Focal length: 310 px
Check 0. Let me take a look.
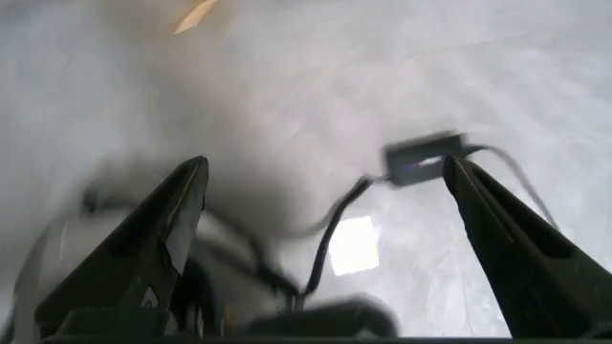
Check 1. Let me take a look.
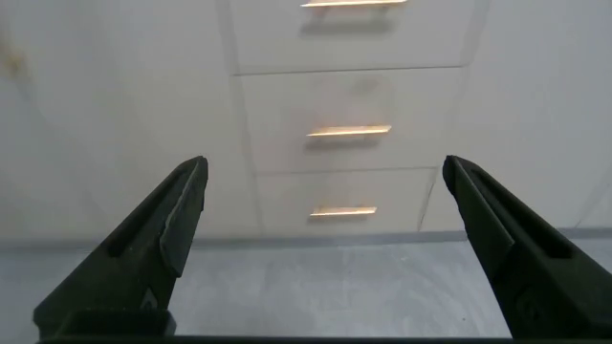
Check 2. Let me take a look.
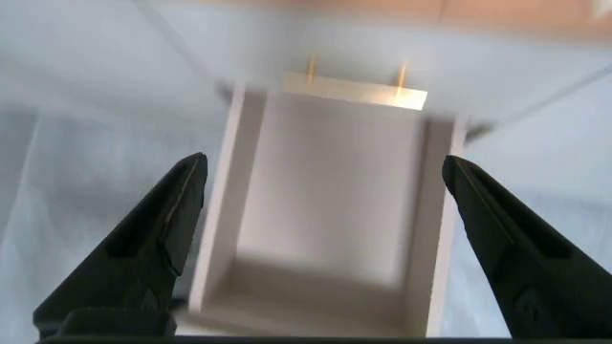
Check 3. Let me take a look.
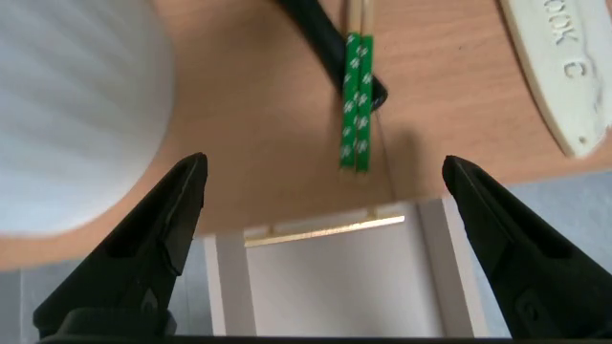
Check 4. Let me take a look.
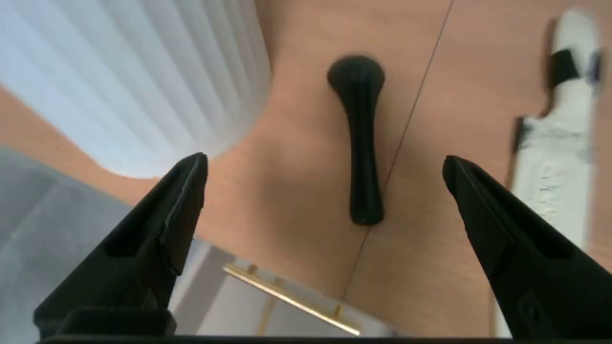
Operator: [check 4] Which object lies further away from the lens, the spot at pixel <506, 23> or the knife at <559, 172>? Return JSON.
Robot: {"result": "spot at pixel <506, 23>"}
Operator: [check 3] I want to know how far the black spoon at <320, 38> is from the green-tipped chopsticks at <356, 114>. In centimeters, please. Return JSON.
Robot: {"result_cm": 4.9}
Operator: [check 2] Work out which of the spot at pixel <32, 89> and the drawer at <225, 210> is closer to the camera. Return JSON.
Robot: {"result": "drawer at <225, 210>"}
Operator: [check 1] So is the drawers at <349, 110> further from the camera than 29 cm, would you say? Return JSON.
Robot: {"result": true}
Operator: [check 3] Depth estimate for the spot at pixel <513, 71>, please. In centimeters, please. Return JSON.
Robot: {"result_cm": 17.7}
